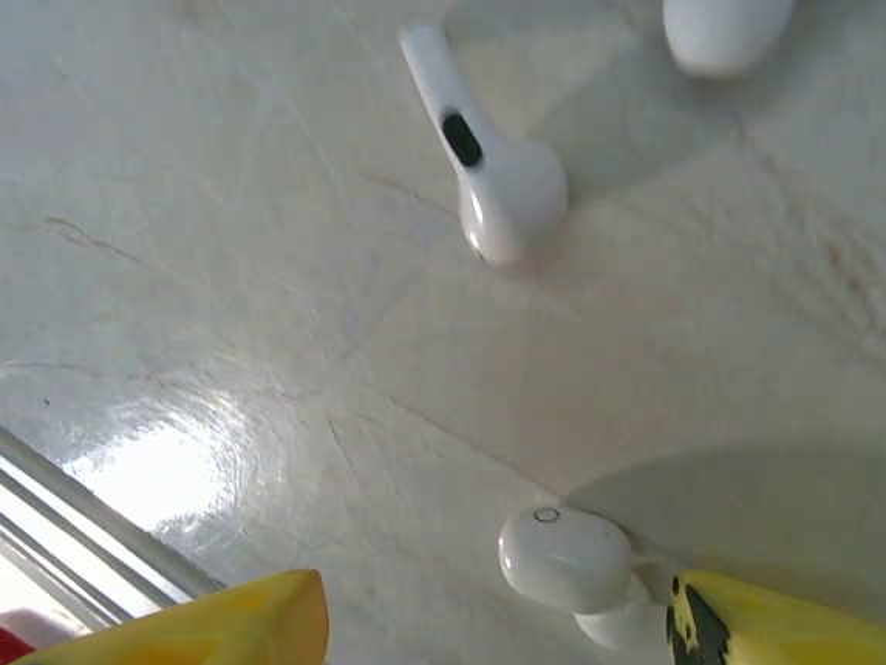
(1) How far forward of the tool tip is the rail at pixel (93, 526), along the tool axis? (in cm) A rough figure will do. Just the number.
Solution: 9
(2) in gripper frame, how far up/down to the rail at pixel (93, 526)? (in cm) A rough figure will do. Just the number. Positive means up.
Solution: -6
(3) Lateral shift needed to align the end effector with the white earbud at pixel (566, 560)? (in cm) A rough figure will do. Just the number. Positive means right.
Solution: 1
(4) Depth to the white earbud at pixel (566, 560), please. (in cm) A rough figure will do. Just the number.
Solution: 10
